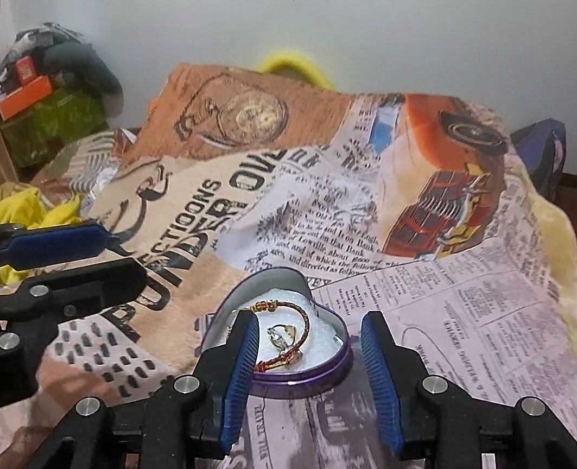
Where along the depth axis is the point at (331,37), counting from the camera?
Answer:
It's about 117.1 cm away.
As seen in the photo, which lies farther from the camera: the point at (425,293) or the point at (139,207)?
Answer:
The point at (139,207), it's more distant.
Please compare the point at (43,117) and the point at (28,359) and say which is nearer to the camera.
Answer:
The point at (28,359), I think.
What's the distance to the point at (346,217) from the camera position?
Answer:
Estimated at 33.7 cm.
How far back from the lens is the point at (122,90)?
Answer:
149.2 cm, roughly.
Distance from the point at (43,117) to the point at (122,90)?
Answer:
Looks like 46.7 cm.
Tell me the distance between the point at (28,359) and the point at (346,217).
Answer:
Around 30.2 cm, point to point.
